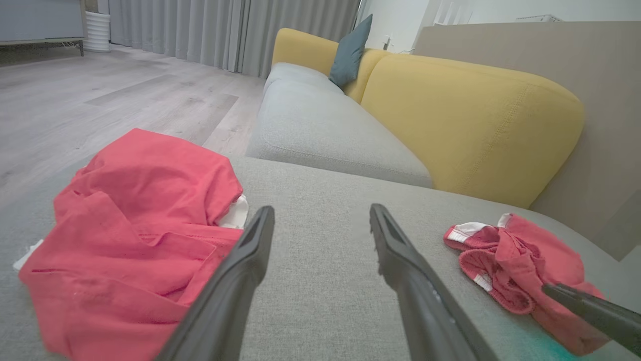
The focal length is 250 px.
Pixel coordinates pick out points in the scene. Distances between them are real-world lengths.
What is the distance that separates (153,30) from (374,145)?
3.796 m

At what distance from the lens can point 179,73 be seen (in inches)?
97.05

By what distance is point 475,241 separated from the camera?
12.47 inches

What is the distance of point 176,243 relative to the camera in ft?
0.680

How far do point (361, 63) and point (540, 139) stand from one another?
4.526 feet

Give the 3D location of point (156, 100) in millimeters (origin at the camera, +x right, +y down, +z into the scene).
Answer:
(-1138, -638, 1661)

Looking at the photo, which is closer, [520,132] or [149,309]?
[149,309]

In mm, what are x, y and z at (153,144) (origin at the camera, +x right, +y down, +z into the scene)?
(-194, -56, 279)

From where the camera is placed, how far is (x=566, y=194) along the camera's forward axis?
28.10 inches

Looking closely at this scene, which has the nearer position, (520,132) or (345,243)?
(345,243)

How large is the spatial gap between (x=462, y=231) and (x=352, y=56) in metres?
1.749

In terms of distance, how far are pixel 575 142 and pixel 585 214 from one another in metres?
0.209

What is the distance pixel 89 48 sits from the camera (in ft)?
7.821

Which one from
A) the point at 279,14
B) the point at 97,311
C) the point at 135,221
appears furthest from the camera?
the point at 279,14

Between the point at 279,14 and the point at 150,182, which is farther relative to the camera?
the point at 279,14

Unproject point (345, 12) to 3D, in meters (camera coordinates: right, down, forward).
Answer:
(0.331, -2.431, 3.254)

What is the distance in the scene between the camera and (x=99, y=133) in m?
1.099

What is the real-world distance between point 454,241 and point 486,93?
57.5 centimetres

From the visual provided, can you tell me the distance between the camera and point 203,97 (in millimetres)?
1985

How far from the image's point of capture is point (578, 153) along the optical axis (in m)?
0.696

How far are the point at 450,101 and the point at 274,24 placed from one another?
327.3cm

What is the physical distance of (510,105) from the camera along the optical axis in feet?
2.047

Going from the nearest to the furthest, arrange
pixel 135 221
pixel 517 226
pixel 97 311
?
pixel 97 311
pixel 135 221
pixel 517 226
